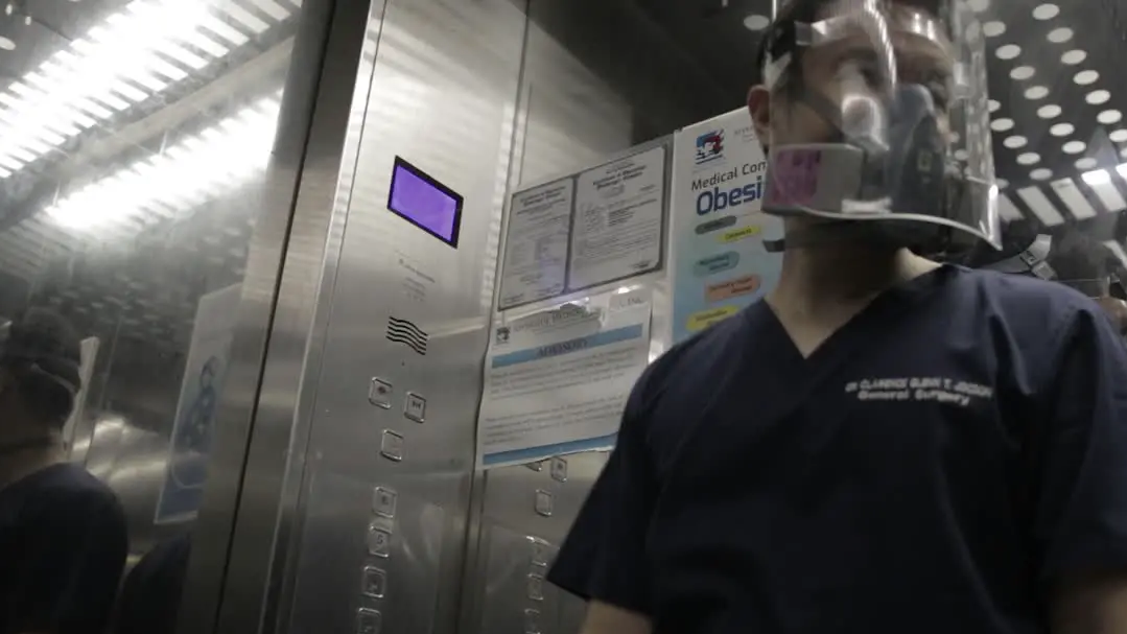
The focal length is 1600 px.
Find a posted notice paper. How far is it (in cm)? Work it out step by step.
Position in the image: (562, 379)
Edge pixels: (477, 458), (649, 298)
Apparent span = sqrt((649 - 477)^2 + (458 - 298)^2) = 235 px
True span: about 33.0 cm
Depth = focal length * true span / apparent span = 1600 * 33.0 / 235 = 224.7 cm
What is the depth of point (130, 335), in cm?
222.2
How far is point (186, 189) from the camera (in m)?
2.303
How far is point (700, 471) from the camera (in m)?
1.570
